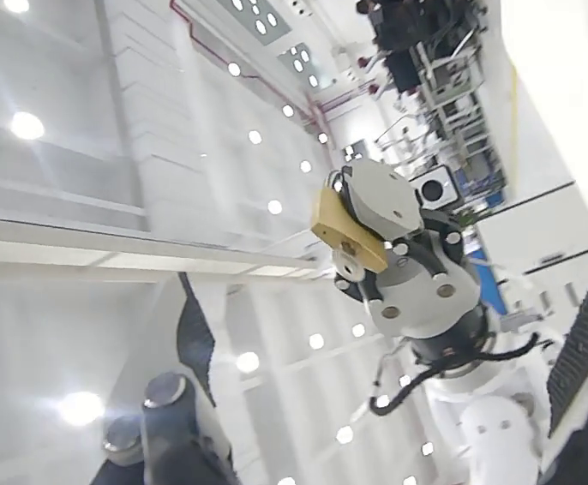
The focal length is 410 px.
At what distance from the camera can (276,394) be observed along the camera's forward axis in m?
4.377

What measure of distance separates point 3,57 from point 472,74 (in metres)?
4.326

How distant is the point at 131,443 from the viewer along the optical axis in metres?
0.085

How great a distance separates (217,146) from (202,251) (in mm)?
1600

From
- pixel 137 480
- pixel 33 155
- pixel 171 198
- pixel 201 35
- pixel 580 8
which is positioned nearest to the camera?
pixel 137 480

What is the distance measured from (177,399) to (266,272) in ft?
14.977

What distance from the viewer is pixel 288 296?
16.751ft

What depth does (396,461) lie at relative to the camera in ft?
18.894

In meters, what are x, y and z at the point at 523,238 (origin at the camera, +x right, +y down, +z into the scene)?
(1.100, -0.026, 1.829)

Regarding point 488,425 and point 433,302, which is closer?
point 433,302

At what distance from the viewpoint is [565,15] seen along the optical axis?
1.098ft

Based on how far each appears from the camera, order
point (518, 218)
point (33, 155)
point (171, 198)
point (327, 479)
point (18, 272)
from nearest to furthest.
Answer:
1. point (518, 218)
2. point (18, 272)
3. point (33, 155)
4. point (171, 198)
5. point (327, 479)

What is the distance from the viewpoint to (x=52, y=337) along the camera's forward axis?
3.015 metres

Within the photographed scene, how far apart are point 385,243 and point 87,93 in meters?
4.194

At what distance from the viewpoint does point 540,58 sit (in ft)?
1.459

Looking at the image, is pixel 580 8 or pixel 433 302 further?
pixel 580 8

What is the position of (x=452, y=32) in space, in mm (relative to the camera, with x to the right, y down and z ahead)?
(1602, -2162, 3988)

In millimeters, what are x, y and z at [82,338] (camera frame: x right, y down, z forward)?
(-1505, 688, 3166)

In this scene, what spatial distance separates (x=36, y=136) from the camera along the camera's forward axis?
3.308 metres

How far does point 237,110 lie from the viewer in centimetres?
532.2

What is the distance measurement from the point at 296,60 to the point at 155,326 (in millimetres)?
6825

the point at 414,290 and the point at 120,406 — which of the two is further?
the point at 414,290

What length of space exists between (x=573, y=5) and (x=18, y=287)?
3354mm
